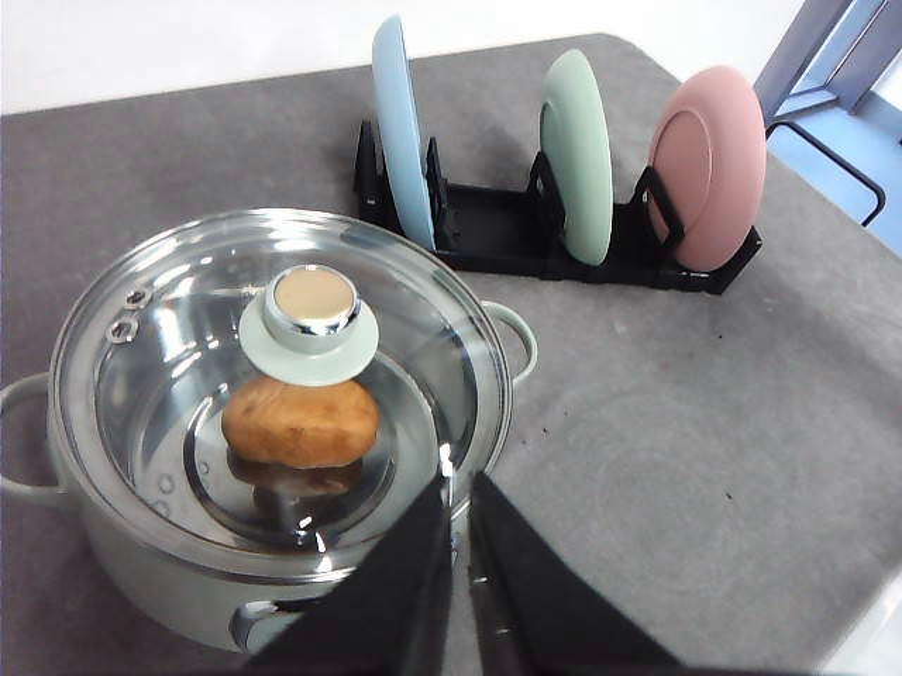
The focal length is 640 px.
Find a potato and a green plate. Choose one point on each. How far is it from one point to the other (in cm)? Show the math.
Potato: at (292, 426), depth ≈ 38.1 cm
Green plate: at (574, 127), depth ≈ 52.4 cm
Gap in the image plane ≈ 29.5 cm
Depth gap = 52.4 − 38.1 = 14.3 cm
Straight-line distance = √(gap in the image plane² + depth gap²) = √(29.5² + 14.3²) = 32.8 cm
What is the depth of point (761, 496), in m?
0.553
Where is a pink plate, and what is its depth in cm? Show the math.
Position in the image: (709, 154)
Edges: (689, 79), (736, 249)
Size in the image = √((736 − 689)² + (249 − 79)²) = 176 px
True size ≈ 17.1 cm
Depth = focal length × true size ÷ size in the image = 640 × 17.1 ÷ 176 = 62.2 cm
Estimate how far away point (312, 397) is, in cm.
38.6
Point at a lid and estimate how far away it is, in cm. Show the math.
Position in the image: (151, 362)
Edges: (88, 495), (464, 287)
Size in the image = √((464 − 88)² + (495 − 287)²) = 430 px
True size ≈ 24.1 cm
Depth = focal length × true size ÷ size in the image = 640 × 24.1 ÷ 430 = 35.9 cm
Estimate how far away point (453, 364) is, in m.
0.431
